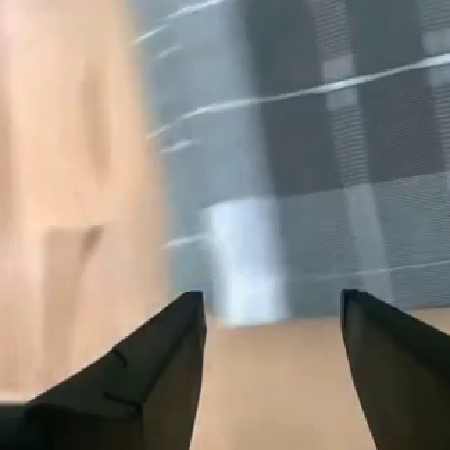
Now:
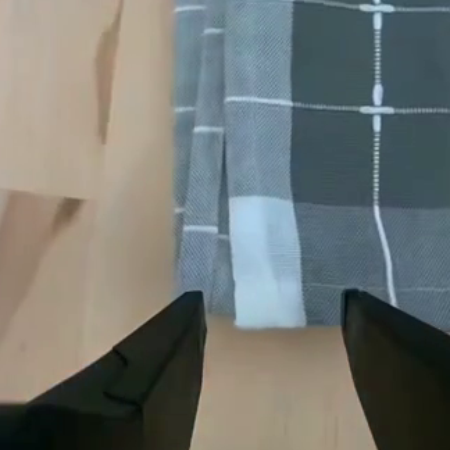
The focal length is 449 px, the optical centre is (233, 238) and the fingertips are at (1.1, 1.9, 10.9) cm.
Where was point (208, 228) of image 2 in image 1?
[199, 236]
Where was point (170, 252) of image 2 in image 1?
[171, 262]
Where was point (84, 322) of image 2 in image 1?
[120, 327]
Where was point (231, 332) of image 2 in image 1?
[225, 330]
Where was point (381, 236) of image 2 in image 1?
[366, 216]
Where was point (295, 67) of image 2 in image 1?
[253, 61]
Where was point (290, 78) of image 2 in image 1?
[250, 74]
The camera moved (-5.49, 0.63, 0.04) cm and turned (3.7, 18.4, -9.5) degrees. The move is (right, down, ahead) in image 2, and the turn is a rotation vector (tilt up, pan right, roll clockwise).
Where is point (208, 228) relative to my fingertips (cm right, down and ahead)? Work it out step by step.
In image 1: (199, 236)
Lens distortion: small
Corrected for the turn = (199, 236) rotated by (-3.7, -18.4, 9.5) degrees = (44, 247)
Parallax in x = 44 - 208 = -164 px
Pixels from centre = 44 - 233 = -189 px
Depth = (focal length × move right - pixels from centre × move ahead) / parallax = (449 × (-5.49) - (-189) × 0.04) / (-164) = (-2465.01 - (-7.56)) / (-164) = -2457.45 / (-164) = 15.0 cm
Right of the camera = (x - centre x) × depth / focal length = (208 - 233) × 15.0 / 449 = -0.8 cm
Down from the camera = (y - centre y) × depth / focal length = (228 - 238) × 15.0 / 449 = -0.3 cm
From the fingertips = (right, down, depth) - fingertips = (-0.8, -0.3, 15.0) - (1.1, 1.9, 10.9) = (-1.9, -2.2, 4.1) cm
Would closing now pinch that exact spot? no
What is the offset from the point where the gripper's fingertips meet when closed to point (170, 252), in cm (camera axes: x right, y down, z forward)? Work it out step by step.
In image 1: (171, 262)
Lens distortion: small
Corrected for the turn = (171, 262) rotated by (-3.7, -18.4, 9.5) degrees = (5, 271)
Parallax in x = 5 - 170 = -165 px
Pixels from centre = 5 - 233 = -228 px
Depth = (focal length × move right - pixels from centre × move ahead) / parallax = (449 × (-5.49) - (-228) × 0.04) / (-165) = (-2465.01 - (-9.12)) / (-165) = -2455.89 / (-165) = 14.9 cm
Right of the camera = (x - centre x) × depth / focal length = (170 - 233) × 14.9 / 449 = -2.1 cm
Down from the camera = (y - centre y) × depth / focal length = (252 - 238) × 14.9 / 449 = 0.5 cm
From the fingertips = (right, down, depth) - fingertips = (-2.1, 0.5, 14.9) - (1.1, 1.9, 10.9) = (-3.2, -1.4, 4.0) cm
Would closing now pinch that exact spot? no
